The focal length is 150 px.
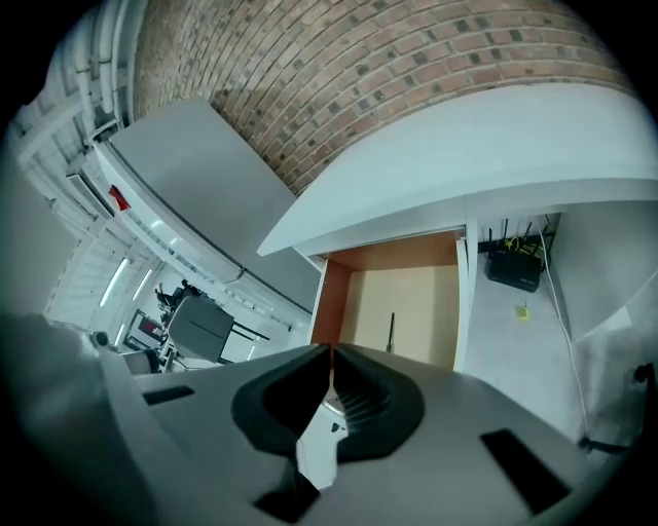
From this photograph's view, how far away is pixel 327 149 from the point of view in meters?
0.605

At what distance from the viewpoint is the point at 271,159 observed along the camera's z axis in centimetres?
72.3

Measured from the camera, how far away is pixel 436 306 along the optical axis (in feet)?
0.875

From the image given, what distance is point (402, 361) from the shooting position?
0.076m

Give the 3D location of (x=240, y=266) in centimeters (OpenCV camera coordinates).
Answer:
(-37.0, -0.1, 56.4)

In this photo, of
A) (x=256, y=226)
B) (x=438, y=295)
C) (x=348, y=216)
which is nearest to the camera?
(x=348, y=216)

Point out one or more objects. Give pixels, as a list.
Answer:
- brick wall (411, 62)

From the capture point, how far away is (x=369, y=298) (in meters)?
0.374

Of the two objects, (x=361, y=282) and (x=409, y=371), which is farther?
(x=361, y=282)

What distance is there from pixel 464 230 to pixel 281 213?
29.52 inches

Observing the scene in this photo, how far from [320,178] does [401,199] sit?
1.217 ft

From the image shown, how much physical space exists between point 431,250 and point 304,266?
0.661 meters

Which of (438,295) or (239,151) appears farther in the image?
(239,151)

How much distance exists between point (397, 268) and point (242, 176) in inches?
29.23

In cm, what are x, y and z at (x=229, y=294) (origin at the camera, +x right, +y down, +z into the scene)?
(-72.0, 19.3, 95.8)

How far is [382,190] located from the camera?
0.137 m

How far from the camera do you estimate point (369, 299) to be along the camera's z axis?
37.3 centimetres

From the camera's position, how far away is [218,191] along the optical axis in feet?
1.672
